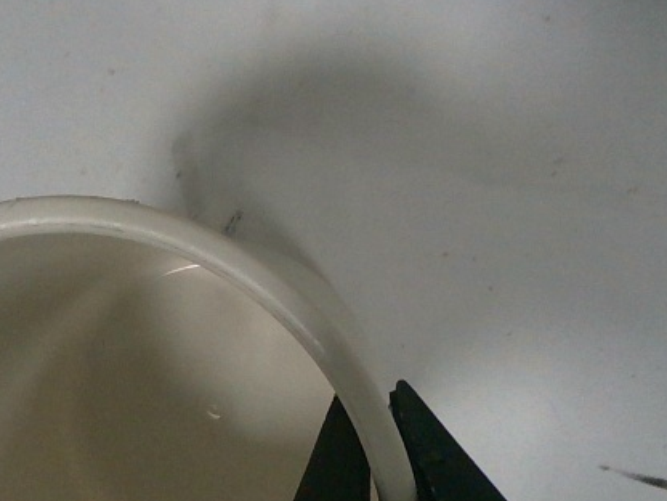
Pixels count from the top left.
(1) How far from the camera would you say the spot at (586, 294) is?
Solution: Around 16.5cm.
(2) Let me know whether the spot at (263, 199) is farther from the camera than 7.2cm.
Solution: yes
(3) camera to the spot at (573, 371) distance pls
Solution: That's 16.5cm.
